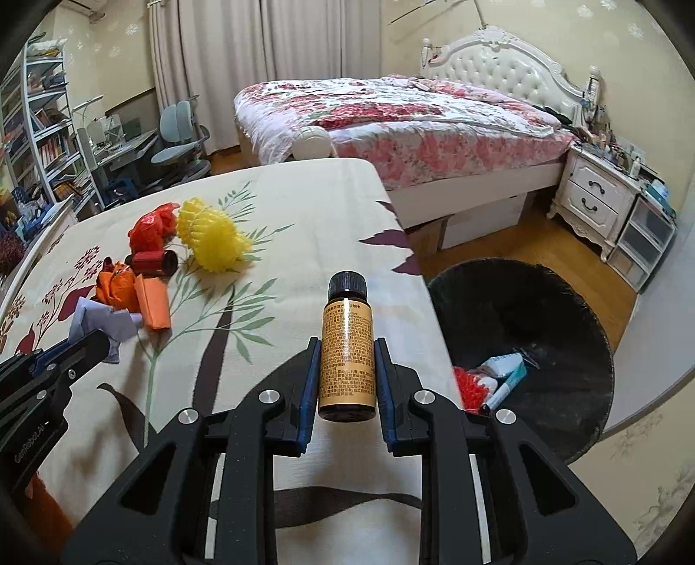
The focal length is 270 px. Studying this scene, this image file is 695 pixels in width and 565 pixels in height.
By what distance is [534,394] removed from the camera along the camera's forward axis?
262 mm

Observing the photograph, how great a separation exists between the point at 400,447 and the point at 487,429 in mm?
27

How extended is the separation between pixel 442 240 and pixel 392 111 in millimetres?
621

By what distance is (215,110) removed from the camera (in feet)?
6.76

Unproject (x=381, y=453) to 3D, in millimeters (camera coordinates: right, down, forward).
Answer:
(17, 92, 121)

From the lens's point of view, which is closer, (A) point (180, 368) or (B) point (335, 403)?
(B) point (335, 403)

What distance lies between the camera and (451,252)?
1.19 meters

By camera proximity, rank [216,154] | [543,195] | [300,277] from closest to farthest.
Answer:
1. [300,277]
2. [543,195]
3. [216,154]

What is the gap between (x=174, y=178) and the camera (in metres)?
1.99

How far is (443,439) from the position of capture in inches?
2.32

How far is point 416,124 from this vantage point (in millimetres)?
678

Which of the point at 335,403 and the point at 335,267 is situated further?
the point at 335,267

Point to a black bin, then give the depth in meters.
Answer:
[543, 304], 0.305 meters

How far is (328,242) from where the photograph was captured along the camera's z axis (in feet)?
0.79

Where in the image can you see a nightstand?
(595, 205)

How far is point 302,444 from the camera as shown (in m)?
0.07

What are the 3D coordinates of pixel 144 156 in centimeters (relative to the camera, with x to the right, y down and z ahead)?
(-202.8, -123.1, 187.6)

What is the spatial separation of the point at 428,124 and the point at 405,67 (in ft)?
8.81

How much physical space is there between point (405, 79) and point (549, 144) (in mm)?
1355

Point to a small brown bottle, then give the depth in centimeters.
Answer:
[346, 360], 10.2 centimeters

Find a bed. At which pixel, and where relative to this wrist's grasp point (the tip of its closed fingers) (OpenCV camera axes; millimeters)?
[412,113], offset (202, -563, 581)
